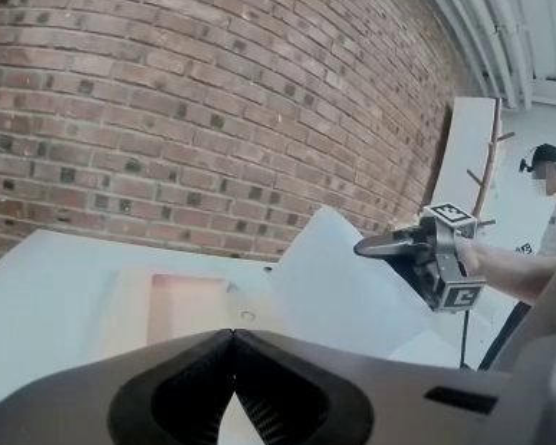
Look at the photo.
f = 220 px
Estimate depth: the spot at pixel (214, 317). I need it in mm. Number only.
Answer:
399
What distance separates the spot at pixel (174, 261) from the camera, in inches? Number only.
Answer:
21.7
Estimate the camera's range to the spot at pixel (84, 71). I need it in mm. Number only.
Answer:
340
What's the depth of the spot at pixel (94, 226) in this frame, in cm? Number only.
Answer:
47.3
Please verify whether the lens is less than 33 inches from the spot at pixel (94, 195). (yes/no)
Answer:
Yes.
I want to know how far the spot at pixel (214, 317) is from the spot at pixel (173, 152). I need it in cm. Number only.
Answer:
44.2
